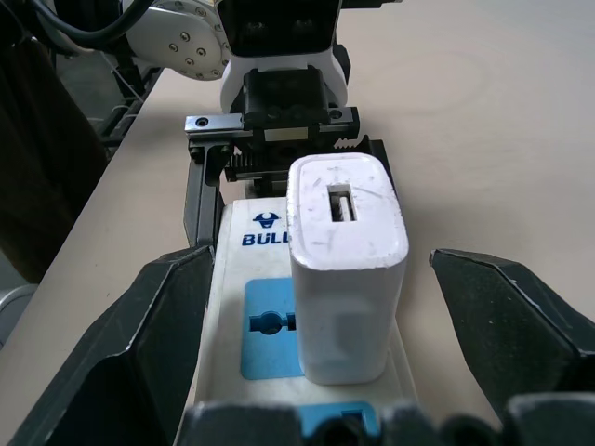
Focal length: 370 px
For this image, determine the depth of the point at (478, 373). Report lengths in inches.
3.1 inches from the camera.
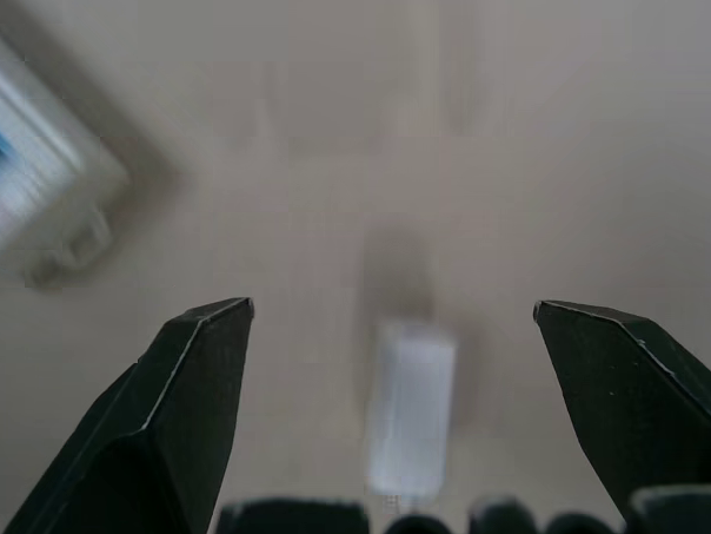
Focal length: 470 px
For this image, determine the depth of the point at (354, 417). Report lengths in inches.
6.6 inches from the camera.
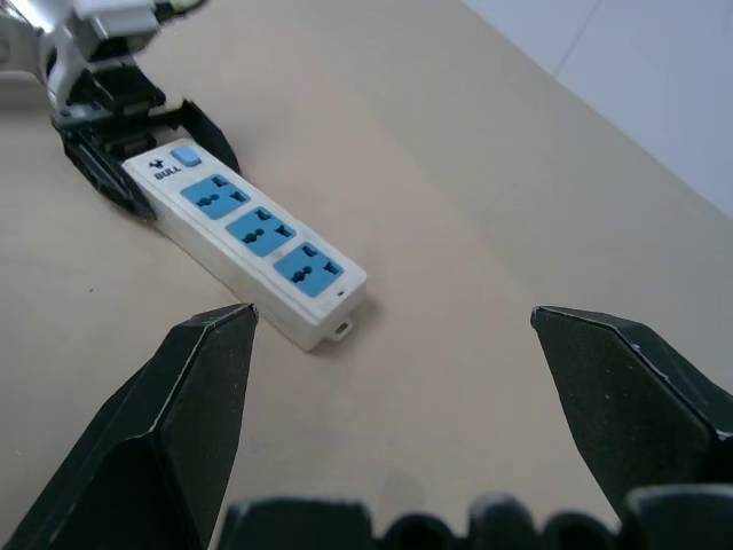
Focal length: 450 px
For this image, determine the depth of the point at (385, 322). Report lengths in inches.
12.3 inches from the camera.
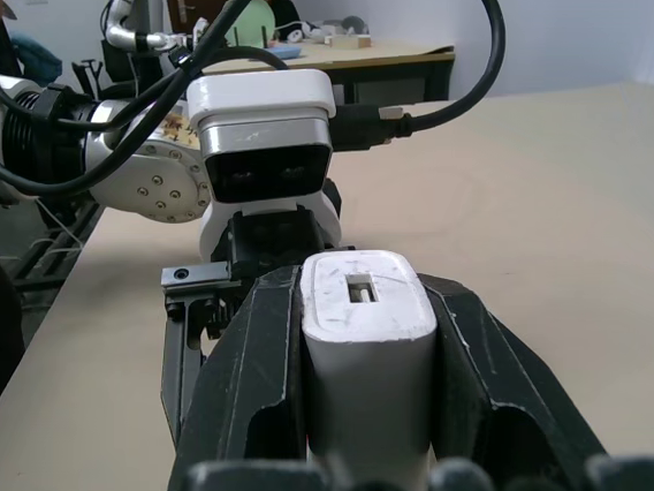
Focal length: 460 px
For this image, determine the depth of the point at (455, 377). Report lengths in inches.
2.6 inches from the camera.
